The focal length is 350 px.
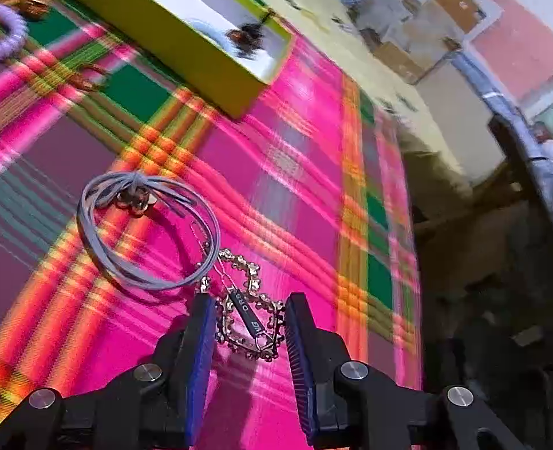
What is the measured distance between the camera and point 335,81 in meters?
0.42

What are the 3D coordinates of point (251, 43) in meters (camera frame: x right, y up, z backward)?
(-0.019, 0.157, -0.277)

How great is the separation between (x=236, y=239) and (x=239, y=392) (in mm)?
74

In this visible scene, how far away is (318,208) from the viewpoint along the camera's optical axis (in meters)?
0.24

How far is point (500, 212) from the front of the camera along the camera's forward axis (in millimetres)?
897

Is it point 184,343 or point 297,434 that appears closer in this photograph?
point 184,343

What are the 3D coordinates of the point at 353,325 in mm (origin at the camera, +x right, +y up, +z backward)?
(47, -61, -206)

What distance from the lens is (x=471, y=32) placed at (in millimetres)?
1251

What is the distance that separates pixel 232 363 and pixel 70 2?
0.775ft

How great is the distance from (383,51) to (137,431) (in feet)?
5.04

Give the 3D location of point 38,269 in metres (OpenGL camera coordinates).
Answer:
(-0.079, -0.016, -0.098)

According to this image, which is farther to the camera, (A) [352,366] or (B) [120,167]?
(B) [120,167]

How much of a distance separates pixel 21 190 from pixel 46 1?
0.14 metres

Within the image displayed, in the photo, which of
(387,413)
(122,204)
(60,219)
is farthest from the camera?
(122,204)

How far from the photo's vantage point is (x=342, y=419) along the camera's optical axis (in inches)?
2.71

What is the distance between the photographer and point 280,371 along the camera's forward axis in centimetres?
15.1

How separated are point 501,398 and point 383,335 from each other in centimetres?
51.5

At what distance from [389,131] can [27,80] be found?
0.44 metres

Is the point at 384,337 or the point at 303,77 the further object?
the point at 303,77

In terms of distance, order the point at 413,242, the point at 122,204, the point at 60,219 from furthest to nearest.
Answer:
the point at 413,242 → the point at 122,204 → the point at 60,219

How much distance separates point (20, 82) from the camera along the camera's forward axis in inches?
4.82

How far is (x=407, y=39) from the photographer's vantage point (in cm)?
125.8

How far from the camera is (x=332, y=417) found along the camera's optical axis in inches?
2.74
